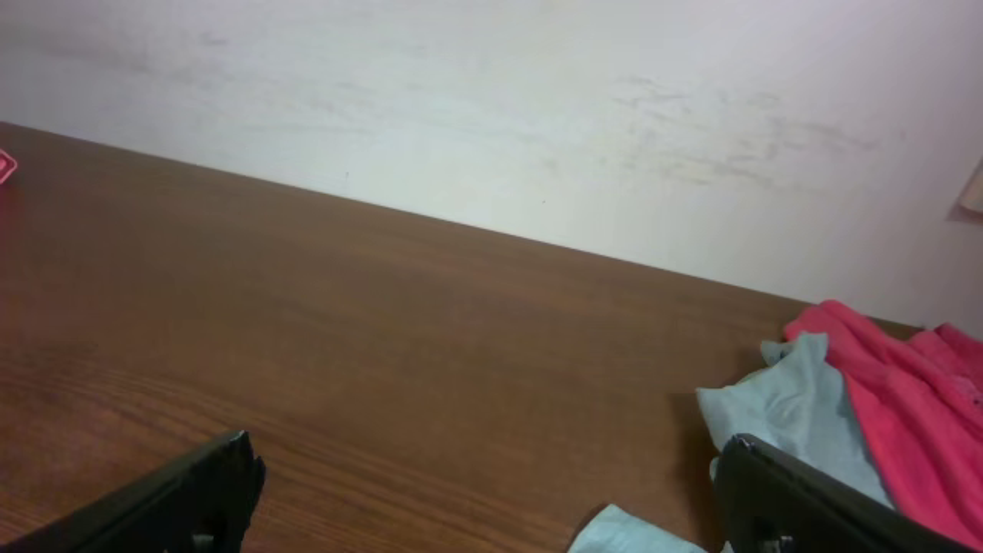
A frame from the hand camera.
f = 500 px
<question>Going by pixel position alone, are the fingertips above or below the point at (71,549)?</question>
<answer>above</answer>
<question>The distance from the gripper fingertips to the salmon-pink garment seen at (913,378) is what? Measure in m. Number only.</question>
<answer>0.436</answer>
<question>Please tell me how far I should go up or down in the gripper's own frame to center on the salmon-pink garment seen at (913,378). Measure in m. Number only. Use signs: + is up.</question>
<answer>-0.158</answer>
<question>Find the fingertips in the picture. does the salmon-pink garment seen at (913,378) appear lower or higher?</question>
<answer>higher</answer>
